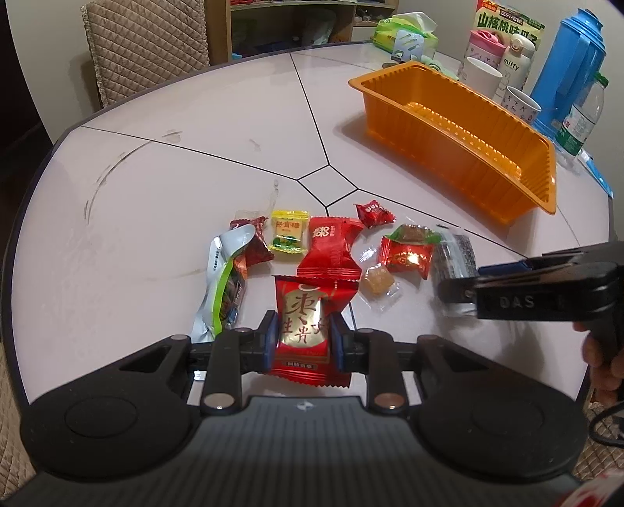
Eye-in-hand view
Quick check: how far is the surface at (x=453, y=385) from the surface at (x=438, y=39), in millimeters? 1491
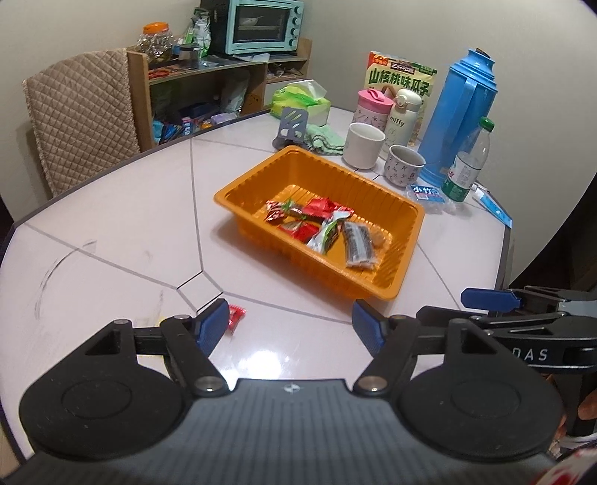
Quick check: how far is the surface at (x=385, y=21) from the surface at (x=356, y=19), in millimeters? 149
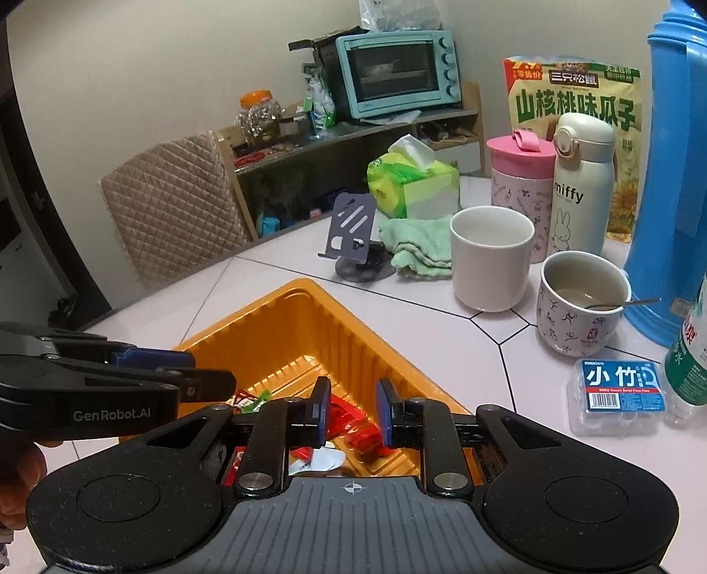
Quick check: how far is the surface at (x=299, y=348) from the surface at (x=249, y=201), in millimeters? 794
